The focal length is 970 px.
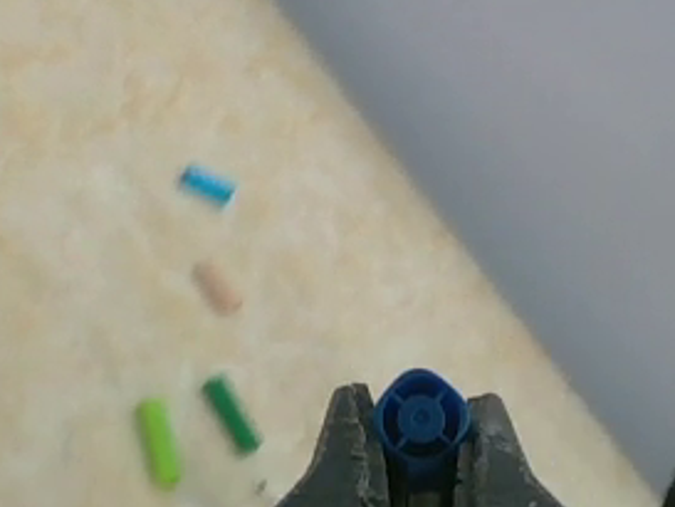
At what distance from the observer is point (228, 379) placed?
1.690 feet

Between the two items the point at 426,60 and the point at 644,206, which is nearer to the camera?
the point at 644,206

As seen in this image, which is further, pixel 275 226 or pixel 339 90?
pixel 339 90

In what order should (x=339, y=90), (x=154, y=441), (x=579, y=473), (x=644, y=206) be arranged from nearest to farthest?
(x=154, y=441) → (x=579, y=473) → (x=644, y=206) → (x=339, y=90)

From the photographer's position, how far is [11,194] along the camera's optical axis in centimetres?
49.5

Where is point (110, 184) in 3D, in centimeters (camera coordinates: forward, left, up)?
(54.8, 12.4, 3.8)

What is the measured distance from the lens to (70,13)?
0.62 meters

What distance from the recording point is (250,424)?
49.2 centimetres

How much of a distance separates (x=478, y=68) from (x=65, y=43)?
33.9 cm

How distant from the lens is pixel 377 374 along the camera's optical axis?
60.1 cm

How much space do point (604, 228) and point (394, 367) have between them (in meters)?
0.25

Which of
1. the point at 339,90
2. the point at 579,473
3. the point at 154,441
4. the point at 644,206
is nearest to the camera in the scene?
the point at 154,441

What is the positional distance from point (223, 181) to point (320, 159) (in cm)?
12.5

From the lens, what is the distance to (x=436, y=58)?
2.649 ft

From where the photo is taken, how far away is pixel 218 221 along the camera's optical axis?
1.932 feet

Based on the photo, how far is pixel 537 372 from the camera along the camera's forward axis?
28.93 inches

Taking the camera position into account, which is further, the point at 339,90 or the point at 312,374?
the point at 339,90

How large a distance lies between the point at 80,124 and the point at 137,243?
8.1cm

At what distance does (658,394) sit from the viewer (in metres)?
0.77

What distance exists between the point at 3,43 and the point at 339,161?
257 mm

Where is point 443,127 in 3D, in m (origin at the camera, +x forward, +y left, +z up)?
(0.817, -0.091, 0.106)

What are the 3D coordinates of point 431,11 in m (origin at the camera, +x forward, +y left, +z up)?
(0.801, -0.079, 0.200)

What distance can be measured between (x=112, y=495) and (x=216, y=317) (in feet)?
0.44
